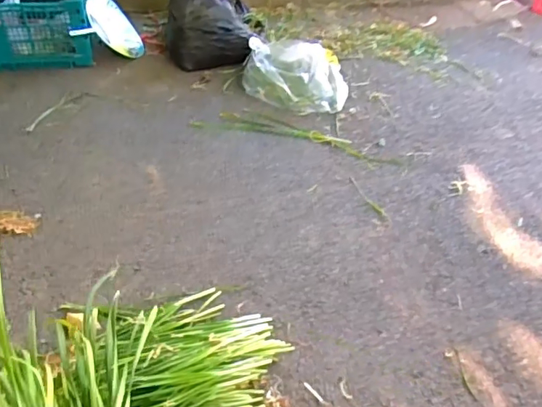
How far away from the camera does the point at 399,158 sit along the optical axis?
1358mm

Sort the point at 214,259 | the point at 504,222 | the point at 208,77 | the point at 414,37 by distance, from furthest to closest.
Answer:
the point at 414,37 > the point at 208,77 > the point at 504,222 > the point at 214,259

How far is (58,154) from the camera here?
129.7 centimetres

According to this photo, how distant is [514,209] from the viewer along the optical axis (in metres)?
1.240

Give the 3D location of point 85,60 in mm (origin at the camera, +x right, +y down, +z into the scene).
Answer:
(-566, -435, 1579)

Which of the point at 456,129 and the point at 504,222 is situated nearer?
the point at 504,222

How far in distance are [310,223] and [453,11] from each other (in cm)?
135.9

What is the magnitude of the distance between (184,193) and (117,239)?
0.644ft

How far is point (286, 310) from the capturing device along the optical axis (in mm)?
1001

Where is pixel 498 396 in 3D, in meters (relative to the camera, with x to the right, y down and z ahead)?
(0.392, 0.333, 0.895)

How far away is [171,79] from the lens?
156.6 cm

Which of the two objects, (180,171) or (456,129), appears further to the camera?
(456,129)

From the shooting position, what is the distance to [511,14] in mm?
2007

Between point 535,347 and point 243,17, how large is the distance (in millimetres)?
1247

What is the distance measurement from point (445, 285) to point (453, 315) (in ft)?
0.235

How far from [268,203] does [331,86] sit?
0.487m

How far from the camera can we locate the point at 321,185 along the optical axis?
49.55 inches

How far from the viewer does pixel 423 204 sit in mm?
1237

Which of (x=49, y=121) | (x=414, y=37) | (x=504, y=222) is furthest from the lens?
(x=414, y=37)

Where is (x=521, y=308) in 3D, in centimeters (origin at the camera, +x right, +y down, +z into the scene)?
(50.3, 21.1, 104.0)

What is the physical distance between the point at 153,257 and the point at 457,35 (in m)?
1.405

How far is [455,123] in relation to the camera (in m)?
1.469

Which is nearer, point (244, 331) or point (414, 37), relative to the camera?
point (244, 331)
